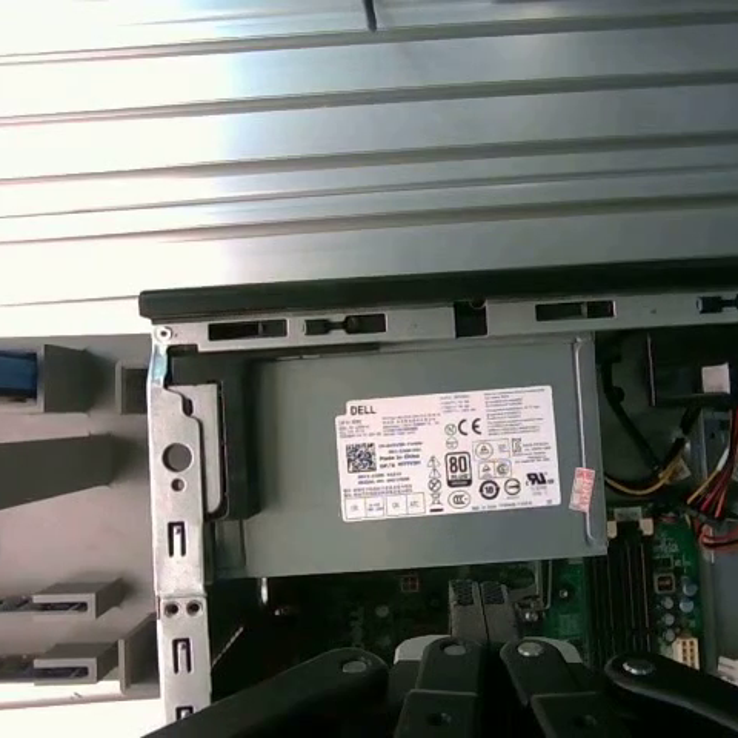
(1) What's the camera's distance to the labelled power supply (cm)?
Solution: 21.5 cm
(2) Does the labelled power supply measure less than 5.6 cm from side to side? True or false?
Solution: false
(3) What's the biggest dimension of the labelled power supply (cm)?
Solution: 12.0 cm
